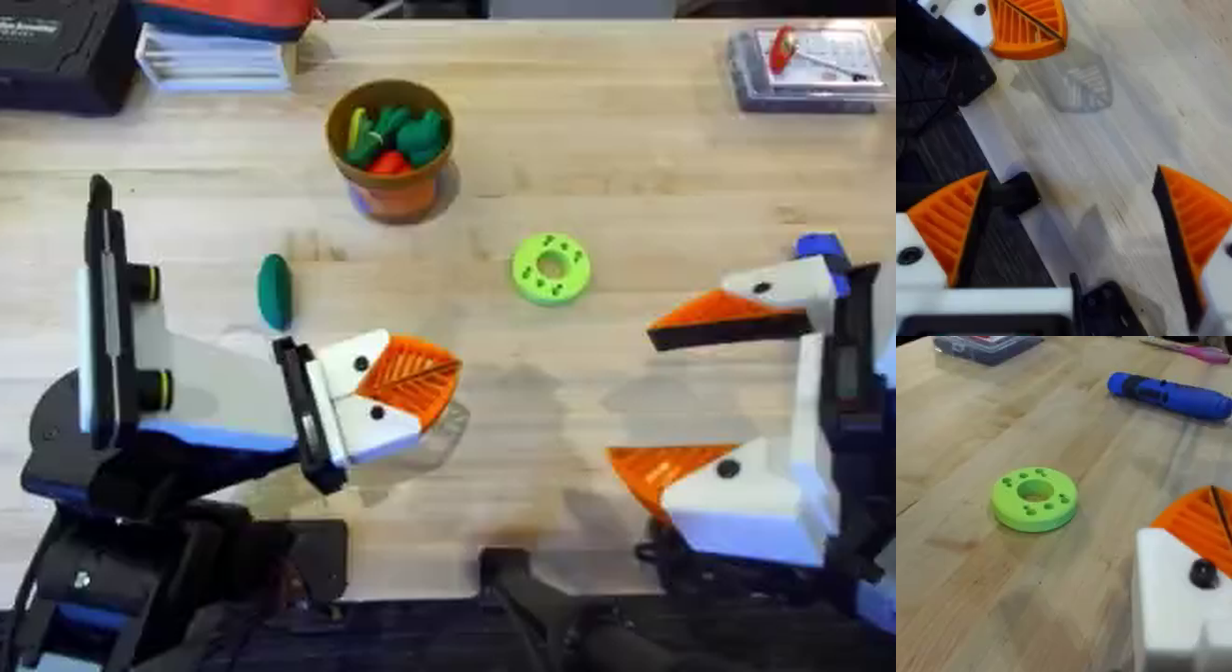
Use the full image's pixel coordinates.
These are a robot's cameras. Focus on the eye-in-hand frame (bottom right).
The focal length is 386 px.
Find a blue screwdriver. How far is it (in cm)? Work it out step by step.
Pixel: (1170, 397)
Opposite edges: (1170, 411), (1176, 382)
Size in the image = sqrt((1176 - 1170)^2 + (411 - 382)^2) = 30 px
True size: about 4.6 cm
Distance = focal length * true size / size in the image = 386 * 4.6 / 30 = 59.2 cm
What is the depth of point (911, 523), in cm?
37.1
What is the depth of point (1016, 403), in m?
0.589
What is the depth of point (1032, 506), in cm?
38.2
